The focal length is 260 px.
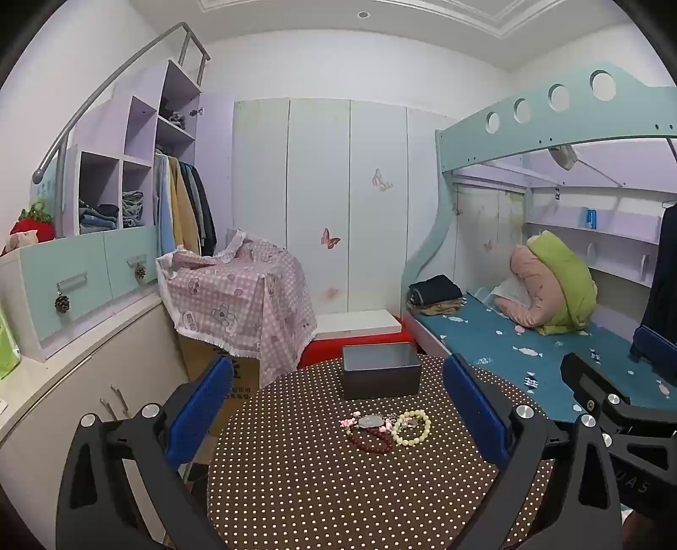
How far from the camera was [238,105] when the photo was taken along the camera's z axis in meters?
1.363

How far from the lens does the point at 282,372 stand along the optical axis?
0.969 metres

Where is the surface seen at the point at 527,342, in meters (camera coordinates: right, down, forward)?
(1.004, 0.314, 1.122)

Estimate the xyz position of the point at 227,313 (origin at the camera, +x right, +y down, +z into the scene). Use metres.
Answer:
(-0.427, 0.112, 0.924)

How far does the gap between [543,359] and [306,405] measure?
3.779ft

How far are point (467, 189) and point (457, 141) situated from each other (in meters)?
0.456

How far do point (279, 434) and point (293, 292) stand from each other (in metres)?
0.977

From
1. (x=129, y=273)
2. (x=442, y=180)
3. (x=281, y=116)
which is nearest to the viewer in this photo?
(x=129, y=273)

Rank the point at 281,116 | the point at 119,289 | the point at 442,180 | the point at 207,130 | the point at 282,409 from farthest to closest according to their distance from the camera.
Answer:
the point at 442,180 → the point at 281,116 → the point at 207,130 → the point at 119,289 → the point at 282,409

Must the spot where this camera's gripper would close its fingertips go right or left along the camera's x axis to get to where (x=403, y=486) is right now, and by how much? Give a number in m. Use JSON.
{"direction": "right", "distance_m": 0.083}

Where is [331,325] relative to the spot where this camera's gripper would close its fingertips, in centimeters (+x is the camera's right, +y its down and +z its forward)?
(-4.9, 22.2, 144.8)

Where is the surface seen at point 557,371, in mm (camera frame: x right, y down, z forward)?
(973, 394, 820)

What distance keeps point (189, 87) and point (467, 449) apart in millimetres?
2015

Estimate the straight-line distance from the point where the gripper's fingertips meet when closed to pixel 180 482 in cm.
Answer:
9.8

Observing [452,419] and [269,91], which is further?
[269,91]

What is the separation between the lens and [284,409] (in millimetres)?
427

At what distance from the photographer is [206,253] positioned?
135.4 cm

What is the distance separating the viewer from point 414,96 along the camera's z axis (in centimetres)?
151.2

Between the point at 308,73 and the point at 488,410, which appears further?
the point at 308,73

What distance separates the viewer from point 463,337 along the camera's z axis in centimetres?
125.4

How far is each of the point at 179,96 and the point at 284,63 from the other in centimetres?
75.8

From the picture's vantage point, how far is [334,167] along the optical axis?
1.574 metres

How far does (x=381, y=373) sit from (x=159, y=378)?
86.3 cm

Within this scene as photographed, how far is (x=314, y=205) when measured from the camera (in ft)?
5.307

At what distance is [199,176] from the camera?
130.4 cm

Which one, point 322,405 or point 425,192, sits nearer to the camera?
point 322,405

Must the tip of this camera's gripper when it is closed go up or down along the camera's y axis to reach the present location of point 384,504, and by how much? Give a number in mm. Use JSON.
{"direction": "down", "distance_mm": 237}
